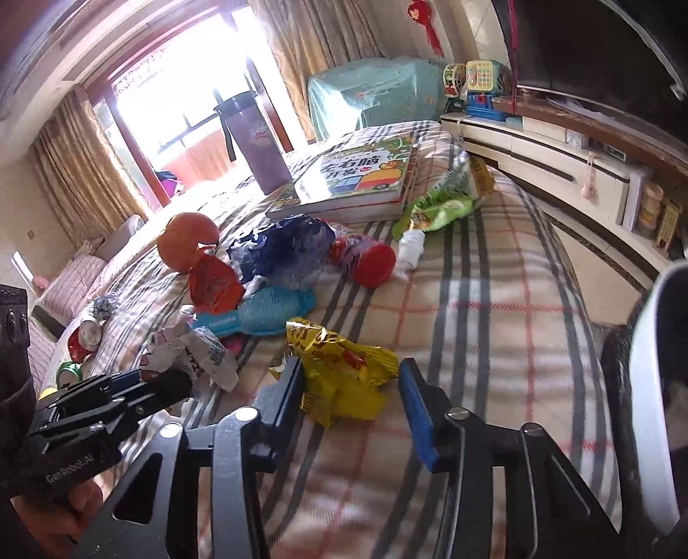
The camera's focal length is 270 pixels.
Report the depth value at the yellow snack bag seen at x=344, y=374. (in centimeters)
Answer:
11.3 centimeters.
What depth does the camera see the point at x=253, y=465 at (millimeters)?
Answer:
62 millimeters.
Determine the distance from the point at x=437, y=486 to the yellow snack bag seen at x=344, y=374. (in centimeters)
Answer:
6.8 centimeters.
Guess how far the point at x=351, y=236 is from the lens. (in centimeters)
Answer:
19.3 centimeters.
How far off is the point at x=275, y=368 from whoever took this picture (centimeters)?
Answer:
15.2 centimeters.
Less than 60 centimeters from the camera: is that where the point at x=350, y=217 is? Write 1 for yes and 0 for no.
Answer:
1
